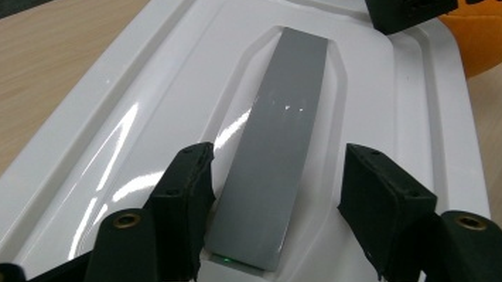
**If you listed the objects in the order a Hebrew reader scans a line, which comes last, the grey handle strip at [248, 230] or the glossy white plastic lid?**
the glossy white plastic lid

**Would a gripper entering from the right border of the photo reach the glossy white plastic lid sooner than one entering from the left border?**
no

